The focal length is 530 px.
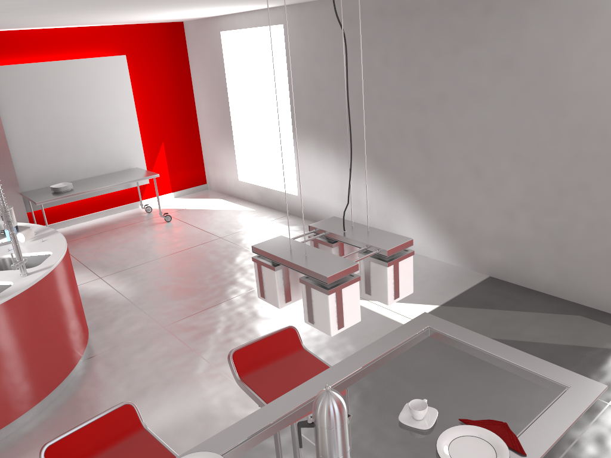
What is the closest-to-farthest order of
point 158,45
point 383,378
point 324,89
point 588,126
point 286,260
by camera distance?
1. point 286,260
2. point 383,378
3. point 588,126
4. point 324,89
5. point 158,45

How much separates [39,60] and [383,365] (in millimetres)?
6574

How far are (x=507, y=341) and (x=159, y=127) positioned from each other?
6006mm

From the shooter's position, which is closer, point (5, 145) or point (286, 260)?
point (286, 260)

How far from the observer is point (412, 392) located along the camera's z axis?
192 centimetres

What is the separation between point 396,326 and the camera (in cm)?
425

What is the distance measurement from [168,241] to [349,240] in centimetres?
544

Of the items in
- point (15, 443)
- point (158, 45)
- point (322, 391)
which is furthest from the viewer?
point (158, 45)

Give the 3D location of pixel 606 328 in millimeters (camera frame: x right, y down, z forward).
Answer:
(2268, 753, 3987)

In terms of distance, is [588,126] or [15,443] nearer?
[15,443]

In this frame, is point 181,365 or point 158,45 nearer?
point 181,365

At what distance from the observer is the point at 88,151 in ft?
23.4

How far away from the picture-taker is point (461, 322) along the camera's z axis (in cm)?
423

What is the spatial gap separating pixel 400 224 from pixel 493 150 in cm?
140

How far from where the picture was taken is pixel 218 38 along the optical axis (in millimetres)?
7328

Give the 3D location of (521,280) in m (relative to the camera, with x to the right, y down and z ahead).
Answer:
(1.93, 0.46, 4.72)

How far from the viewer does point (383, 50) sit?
17.0ft

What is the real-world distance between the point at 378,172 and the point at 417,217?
0.66 meters

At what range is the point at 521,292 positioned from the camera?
182 inches

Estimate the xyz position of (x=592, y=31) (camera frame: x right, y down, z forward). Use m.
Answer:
(2.02, -1.39, 3.73)

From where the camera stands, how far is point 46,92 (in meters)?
6.64

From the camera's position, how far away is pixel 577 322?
13.5ft

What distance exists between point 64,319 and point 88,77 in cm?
426
